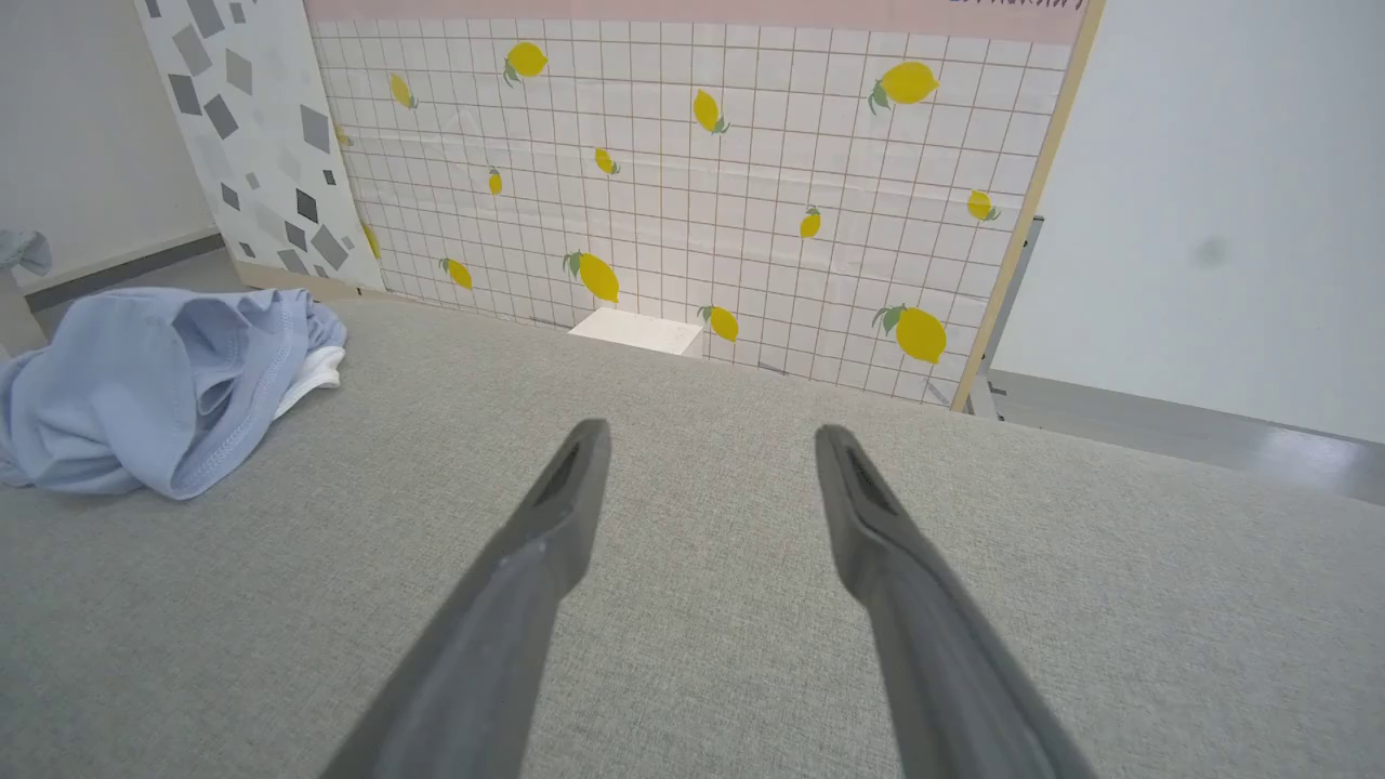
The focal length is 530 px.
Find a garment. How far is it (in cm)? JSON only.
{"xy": [136, 404], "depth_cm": 28.8}
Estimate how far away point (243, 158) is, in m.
1.183
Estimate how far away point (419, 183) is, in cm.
106.0
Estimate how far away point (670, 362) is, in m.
0.454
